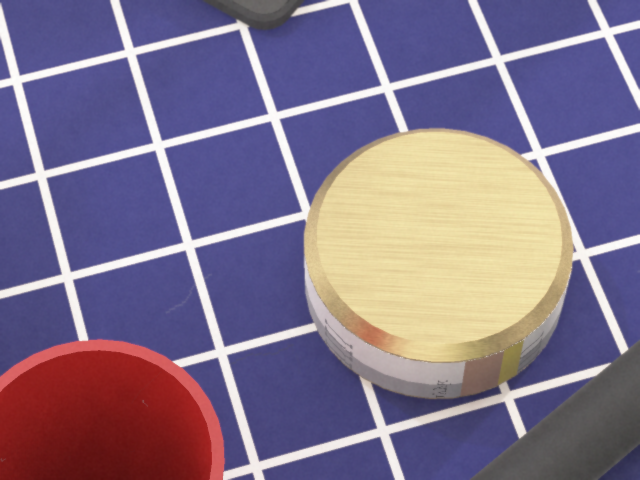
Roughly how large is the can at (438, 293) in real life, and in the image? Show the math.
Physical size ≈ 8.7 cm
Edges: (438, 129), (438, 398)
Apparent size = 398 − 129 = 269 px
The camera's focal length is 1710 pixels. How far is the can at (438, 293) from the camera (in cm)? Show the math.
Distance = focal length × physical size ÷ apparent size = 1710 × 8.7 ÷ 269 = 55.3 cm
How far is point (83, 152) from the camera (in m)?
0.596
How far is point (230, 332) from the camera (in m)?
0.560
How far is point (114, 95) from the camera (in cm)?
60.8
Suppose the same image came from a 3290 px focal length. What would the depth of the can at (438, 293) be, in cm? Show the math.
Distance = focal length × physical size ÷ apparent size = 3290 × 8.7 ÷ 269 = 106.4 cm
